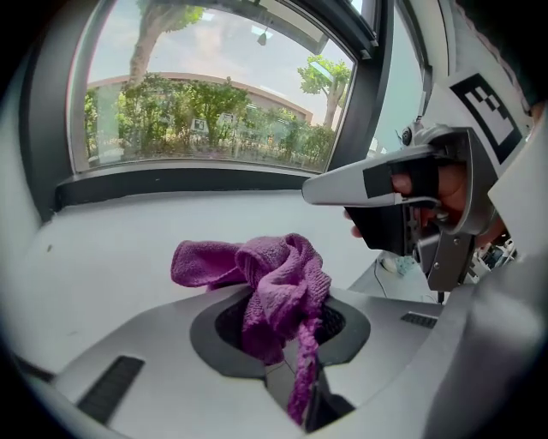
How far away from the viewer does point [348, 186] sit? Report lengths in inches. No need to be exact. Answer: 4 inches
Along the viewing direction, how far away is point [180, 130]? Report lengths in inches. No need to be exact. Answer: 9 inches
Guess how far point [265, 333] is from the lens. Report lengths in inches. No need to be exact. Answer: 3 inches
How much distance separates the camera from point [373, 186]? Report lengths in inches. No need to be exact. Answer: 3 inches
